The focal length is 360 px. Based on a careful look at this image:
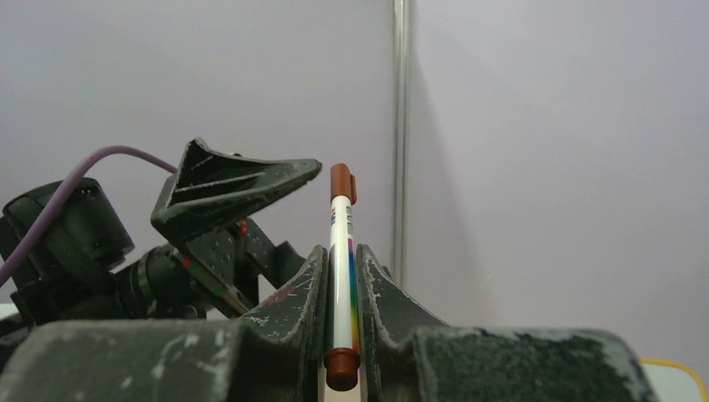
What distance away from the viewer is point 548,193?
69.8 centimetres

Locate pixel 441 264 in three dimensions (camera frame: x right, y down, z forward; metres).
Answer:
(0.216, 0.152, 0.907)

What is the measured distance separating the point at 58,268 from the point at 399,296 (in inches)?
9.86

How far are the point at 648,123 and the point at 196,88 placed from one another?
807mm

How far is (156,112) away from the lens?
67.2 centimetres

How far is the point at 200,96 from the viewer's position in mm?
721

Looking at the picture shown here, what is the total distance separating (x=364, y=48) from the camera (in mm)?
953

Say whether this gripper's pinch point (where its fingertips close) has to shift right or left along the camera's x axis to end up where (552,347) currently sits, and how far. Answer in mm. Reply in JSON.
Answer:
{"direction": "right", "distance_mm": 22}

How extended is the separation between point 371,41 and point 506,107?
0.41 metres

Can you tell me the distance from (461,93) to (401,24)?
0.30 meters

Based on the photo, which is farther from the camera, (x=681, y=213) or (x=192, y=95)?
(x=192, y=95)

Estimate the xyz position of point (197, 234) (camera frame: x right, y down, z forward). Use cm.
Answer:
(-8.4, 1.6, 19.2)

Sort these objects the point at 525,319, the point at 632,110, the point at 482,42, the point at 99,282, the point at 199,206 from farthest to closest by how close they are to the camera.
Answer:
the point at 482,42 → the point at 525,319 → the point at 632,110 → the point at 99,282 → the point at 199,206

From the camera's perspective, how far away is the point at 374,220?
0.96 meters

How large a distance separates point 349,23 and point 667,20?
2.130 ft

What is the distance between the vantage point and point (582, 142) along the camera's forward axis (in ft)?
2.14

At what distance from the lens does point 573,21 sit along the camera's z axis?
0.66 metres

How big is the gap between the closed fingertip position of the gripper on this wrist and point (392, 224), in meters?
0.86

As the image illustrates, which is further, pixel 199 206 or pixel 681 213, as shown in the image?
pixel 681 213

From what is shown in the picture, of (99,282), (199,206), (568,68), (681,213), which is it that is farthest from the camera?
(568,68)

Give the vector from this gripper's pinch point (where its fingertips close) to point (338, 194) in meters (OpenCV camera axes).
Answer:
(-0.005, -0.025, 0.039)

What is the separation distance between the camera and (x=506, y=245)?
30.23 inches

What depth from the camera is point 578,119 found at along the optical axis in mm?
657

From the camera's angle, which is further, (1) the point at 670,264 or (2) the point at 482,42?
(2) the point at 482,42

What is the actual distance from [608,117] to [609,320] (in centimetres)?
34.9

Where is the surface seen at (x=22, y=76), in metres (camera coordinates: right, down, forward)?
(-0.534, -0.204, 0.575)

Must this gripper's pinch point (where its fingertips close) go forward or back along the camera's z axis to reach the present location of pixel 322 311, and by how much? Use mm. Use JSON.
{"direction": "back", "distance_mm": 67}
